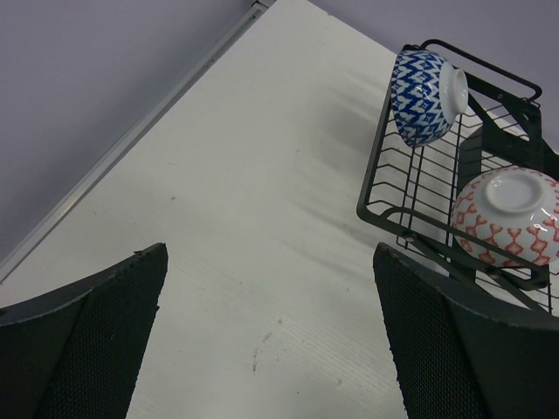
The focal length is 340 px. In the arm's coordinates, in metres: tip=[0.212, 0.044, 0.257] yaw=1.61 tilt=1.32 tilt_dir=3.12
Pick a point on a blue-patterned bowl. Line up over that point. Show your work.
Blue-patterned bowl: at (430, 89)
Going straight down, the gripper lands at: (220, 337)
Gap right in the picture ≈ 0.185 m
Gap up in the picture ≈ 0.230 m
Picture right, in the arm's axes = (cos(yaw), sin(yaw)) = (cos(1.61), sin(1.61)) = (-0.039, 0.999)
Picture up, in the arm's axes = (-sin(yaw), cos(yaw)) = (-0.999, -0.039)
Move = gap right · picture right + gap up · picture up = 0.185 · (-0.039, 0.999) + 0.230 · (-0.999, -0.039) = (-0.237, 0.176) m
New position = tip + move = (0.212, 0.044) + (-0.237, 0.176) = (-0.025, 0.220) m
Distance to move = √((-0.237)² + 0.176²) = 0.295 m
Lined up already (within 0.02 m)? 0.295 ≥ 0.02, so no
